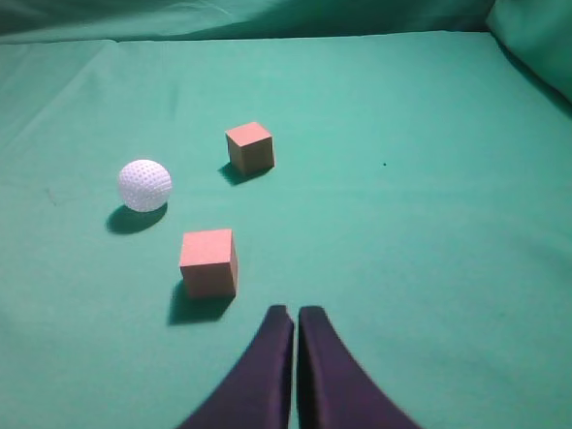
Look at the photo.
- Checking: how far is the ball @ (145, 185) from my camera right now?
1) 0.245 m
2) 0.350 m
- 2
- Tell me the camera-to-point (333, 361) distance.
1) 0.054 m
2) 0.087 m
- 2
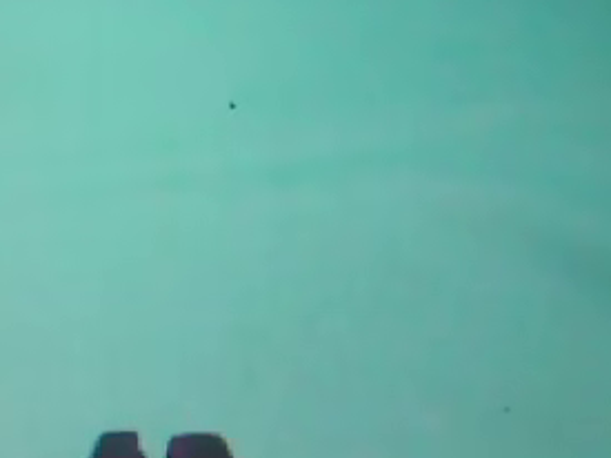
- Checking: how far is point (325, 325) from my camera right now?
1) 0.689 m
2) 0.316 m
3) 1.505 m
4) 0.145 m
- 2
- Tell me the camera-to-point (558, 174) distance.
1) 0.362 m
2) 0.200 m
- 1
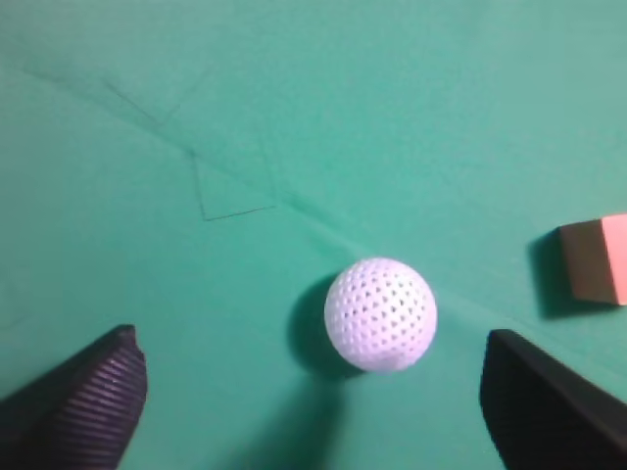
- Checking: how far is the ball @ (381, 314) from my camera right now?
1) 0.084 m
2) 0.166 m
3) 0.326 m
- 2
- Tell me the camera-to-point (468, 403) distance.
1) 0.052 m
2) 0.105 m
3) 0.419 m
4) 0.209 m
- 2
